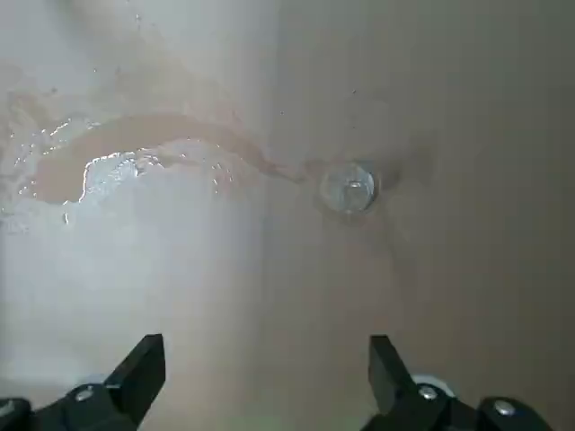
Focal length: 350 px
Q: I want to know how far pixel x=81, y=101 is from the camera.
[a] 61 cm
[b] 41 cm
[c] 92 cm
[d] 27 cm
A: a
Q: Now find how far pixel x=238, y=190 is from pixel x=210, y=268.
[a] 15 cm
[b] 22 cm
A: a
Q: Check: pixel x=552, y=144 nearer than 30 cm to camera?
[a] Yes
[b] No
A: b
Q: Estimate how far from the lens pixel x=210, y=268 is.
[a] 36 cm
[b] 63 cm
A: b
